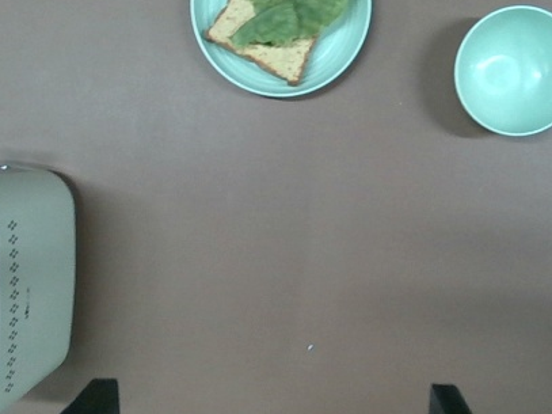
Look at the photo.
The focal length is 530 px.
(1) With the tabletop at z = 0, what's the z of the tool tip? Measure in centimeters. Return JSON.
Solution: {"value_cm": 46.0}
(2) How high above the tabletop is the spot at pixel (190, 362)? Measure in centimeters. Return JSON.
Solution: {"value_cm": 0.0}
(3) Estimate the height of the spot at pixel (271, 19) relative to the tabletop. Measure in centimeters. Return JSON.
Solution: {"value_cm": 3.5}
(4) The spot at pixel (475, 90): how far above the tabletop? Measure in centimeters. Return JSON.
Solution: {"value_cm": 1.6}
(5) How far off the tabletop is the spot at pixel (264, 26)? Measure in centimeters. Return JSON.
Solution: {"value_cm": 3.6}
